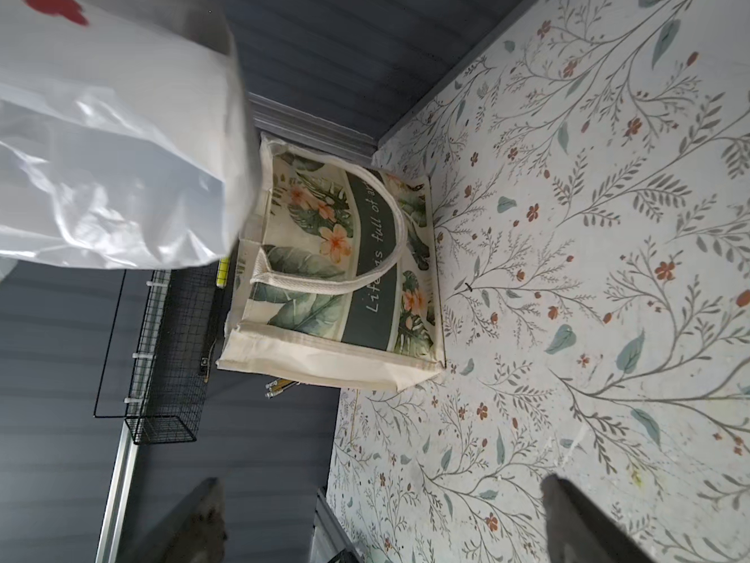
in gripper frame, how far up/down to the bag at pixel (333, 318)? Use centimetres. down by 13.6
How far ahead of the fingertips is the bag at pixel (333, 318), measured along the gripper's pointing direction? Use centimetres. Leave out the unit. 30.1
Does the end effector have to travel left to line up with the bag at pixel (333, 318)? yes
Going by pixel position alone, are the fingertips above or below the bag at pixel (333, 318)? below
